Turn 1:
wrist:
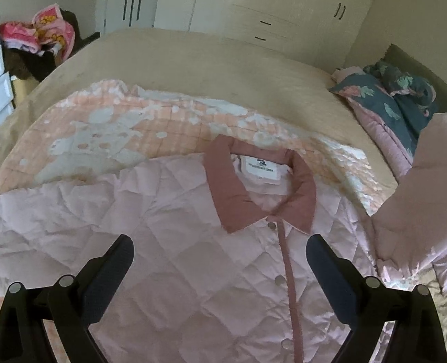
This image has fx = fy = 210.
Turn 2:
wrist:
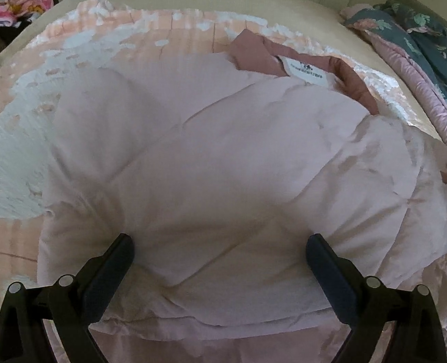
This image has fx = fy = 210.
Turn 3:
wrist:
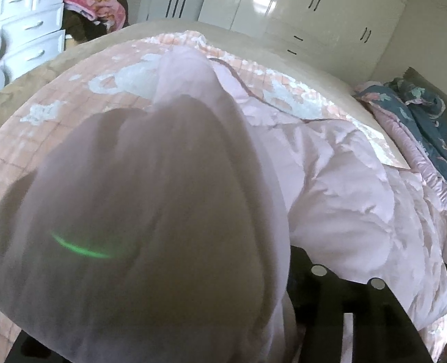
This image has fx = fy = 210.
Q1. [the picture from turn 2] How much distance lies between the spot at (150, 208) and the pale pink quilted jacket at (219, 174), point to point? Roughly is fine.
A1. approximately 4 cm

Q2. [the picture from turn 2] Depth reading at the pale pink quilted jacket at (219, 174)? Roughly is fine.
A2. approximately 11 cm

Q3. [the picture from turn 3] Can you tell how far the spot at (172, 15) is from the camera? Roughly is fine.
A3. approximately 231 cm

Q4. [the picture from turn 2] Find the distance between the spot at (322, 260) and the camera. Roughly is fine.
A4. approximately 9 cm

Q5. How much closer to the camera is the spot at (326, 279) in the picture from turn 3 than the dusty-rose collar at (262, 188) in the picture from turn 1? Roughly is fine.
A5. 33 cm

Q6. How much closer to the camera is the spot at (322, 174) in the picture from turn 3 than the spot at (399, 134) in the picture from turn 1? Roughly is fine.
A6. 53 cm

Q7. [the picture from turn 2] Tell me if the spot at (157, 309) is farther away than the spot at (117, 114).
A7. no

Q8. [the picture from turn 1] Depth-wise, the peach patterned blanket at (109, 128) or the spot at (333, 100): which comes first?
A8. the peach patterned blanket at (109, 128)

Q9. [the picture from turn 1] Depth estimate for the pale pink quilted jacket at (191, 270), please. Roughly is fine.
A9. approximately 26 cm

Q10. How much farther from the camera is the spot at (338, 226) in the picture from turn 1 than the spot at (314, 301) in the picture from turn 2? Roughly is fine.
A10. 28 cm

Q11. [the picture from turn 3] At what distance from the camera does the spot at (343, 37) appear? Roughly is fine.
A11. approximately 188 cm

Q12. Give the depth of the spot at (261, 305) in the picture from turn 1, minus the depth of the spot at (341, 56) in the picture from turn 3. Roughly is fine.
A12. -182 cm

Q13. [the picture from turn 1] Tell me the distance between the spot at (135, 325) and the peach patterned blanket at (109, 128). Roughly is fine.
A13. approximately 39 cm

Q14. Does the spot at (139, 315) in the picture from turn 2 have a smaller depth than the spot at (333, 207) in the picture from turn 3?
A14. yes

